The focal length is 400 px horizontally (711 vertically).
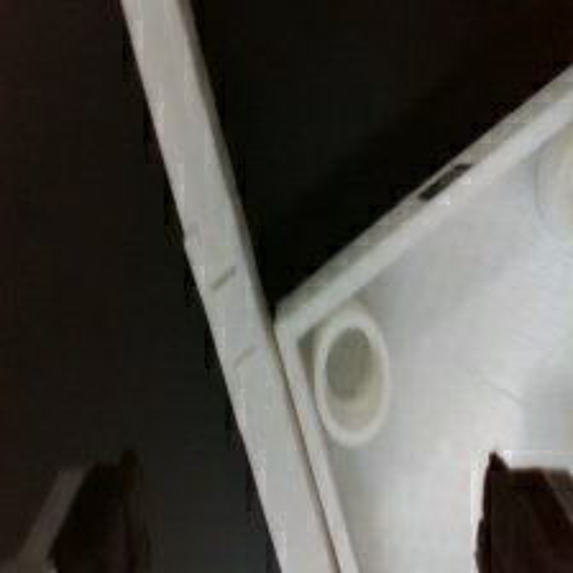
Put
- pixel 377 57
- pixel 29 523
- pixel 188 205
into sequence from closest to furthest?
pixel 188 205
pixel 377 57
pixel 29 523

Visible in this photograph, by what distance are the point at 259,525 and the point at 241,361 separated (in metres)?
0.062

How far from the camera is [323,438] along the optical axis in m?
0.180

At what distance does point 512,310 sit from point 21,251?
0.235m

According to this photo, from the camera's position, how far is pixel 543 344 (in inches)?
7.68

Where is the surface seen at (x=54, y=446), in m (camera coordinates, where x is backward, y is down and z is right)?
(-0.203, 0.046, -0.118)

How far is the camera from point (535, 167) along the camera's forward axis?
18.7cm

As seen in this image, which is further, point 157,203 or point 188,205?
point 157,203

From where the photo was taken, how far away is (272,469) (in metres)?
0.175

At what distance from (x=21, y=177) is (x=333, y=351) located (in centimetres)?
15.5

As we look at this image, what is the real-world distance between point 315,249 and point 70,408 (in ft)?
0.425

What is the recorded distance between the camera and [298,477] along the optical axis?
6.91 inches

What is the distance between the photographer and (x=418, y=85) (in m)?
0.186

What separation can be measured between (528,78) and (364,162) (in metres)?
0.077

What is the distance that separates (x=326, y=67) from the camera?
0.186m

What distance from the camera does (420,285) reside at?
0.633ft

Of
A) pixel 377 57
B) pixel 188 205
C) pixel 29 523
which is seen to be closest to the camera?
pixel 188 205

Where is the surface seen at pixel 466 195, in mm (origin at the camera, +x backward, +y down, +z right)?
(-164, -20, 71)

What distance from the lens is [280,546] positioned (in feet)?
0.584

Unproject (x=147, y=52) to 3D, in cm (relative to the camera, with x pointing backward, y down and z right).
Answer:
(-15.7, -5.0, -5.6)

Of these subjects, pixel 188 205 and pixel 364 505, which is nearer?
pixel 188 205

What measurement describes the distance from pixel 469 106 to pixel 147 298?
160mm
